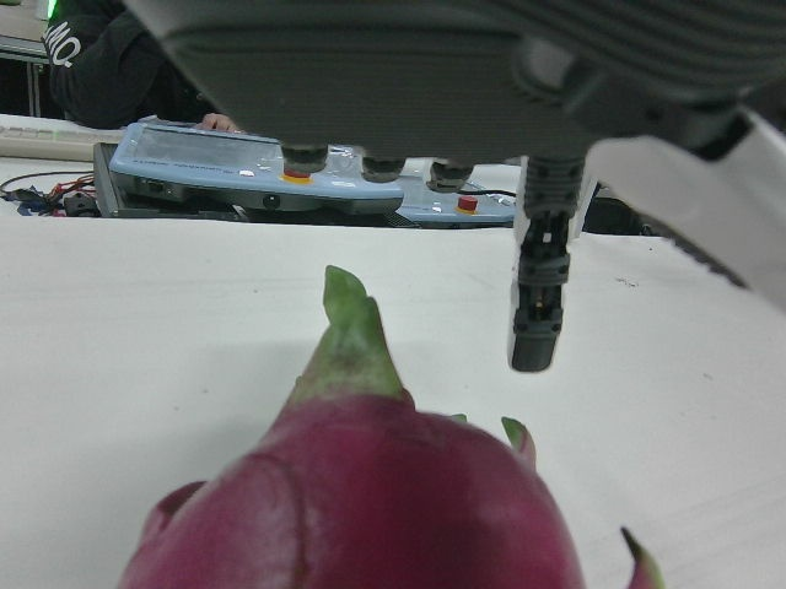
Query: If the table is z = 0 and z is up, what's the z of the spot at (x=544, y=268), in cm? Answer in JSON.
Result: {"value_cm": 13.0}
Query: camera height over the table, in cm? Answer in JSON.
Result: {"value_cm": 18.3}
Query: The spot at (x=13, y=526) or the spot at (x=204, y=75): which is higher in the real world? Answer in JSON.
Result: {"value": "spot at (x=204, y=75)"}
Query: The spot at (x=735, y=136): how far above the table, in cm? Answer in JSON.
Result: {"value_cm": 17.8}
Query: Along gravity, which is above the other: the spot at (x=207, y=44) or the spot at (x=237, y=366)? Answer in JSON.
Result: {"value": "spot at (x=207, y=44)"}
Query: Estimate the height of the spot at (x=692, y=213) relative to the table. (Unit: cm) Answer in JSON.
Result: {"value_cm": 16.6}
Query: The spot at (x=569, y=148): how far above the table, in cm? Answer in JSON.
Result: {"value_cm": 17.0}
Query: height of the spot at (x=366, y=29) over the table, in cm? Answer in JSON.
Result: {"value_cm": 18.1}
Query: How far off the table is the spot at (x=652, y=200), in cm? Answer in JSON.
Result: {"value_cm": 16.6}
